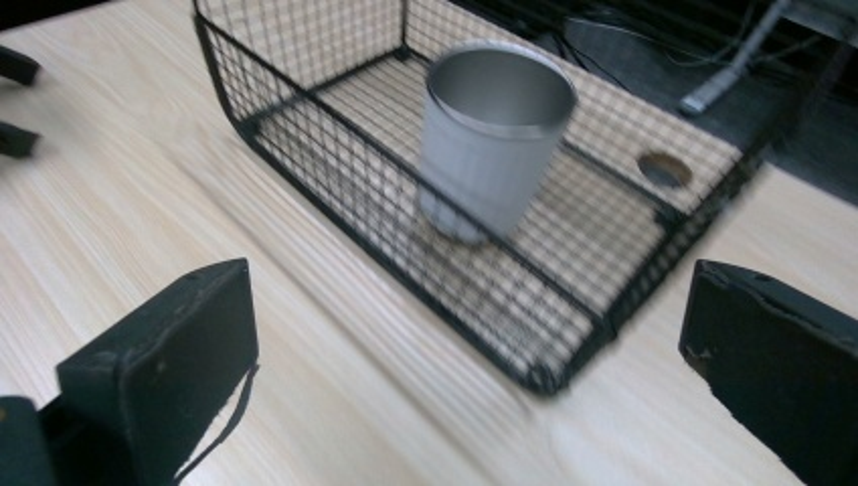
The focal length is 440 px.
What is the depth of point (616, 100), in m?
0.437
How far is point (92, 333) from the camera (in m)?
0.254
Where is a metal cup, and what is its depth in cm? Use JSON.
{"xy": [492, 138], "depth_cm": 22.8}
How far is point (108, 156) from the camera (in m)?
0.340
